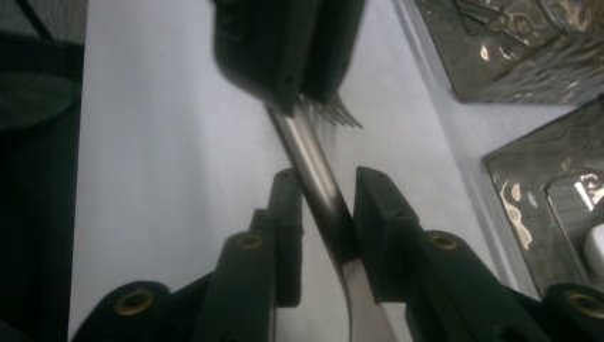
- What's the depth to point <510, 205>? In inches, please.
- About 8.1 in.
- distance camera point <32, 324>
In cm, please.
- It's about 15.0 cm away.
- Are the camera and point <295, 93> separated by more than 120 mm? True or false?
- False.
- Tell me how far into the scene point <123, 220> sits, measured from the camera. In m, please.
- 0.131 m, roughly.
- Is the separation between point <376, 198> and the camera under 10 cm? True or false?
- True.
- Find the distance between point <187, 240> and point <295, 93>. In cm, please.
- roughly 9.4 cm
